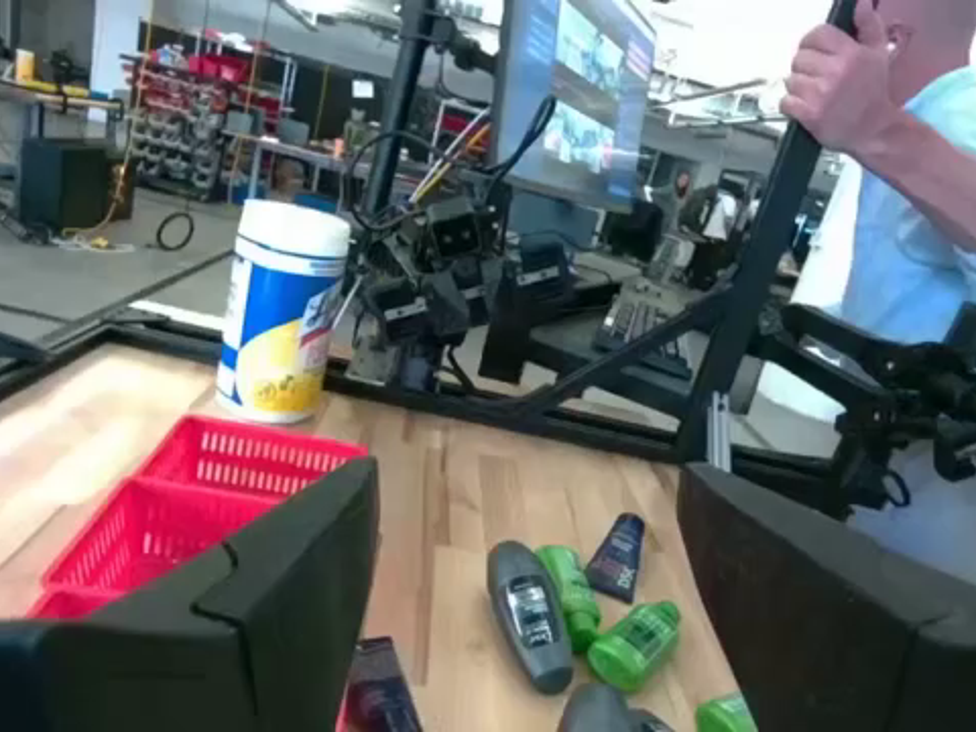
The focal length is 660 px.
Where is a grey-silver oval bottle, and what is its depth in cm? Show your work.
Location: (521, 590)
Endpoints: (501, 625), (560, 609)
Size in the image = √((560 − 501)² + (625 − 609)²) = 61 px
True size ≈ 4.0 cm
Depth = focal length × true size / size in the image = 660 × 4.0 / 61 = 43.3 cm
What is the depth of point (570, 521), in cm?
60.6
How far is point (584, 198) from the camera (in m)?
1.015
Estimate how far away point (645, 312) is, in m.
0.983
